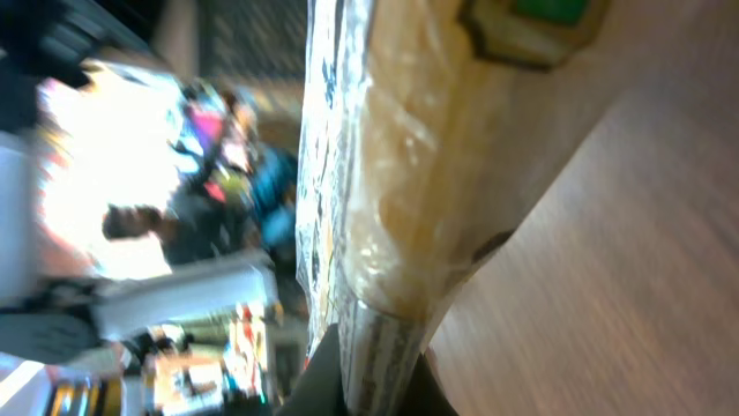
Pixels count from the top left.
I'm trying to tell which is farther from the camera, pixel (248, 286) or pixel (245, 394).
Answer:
Pixel (245, 394).
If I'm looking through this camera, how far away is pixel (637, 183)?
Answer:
About 23.1 cm.
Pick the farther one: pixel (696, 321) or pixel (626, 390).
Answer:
Pixel (626, 390).
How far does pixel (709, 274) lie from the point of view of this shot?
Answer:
About 19.6 cm.
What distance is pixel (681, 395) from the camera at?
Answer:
About 20.5 cm.
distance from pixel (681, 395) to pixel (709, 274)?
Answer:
About 7.0 cm.
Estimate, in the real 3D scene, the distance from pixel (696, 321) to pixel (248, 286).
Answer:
About 43.2 cm.
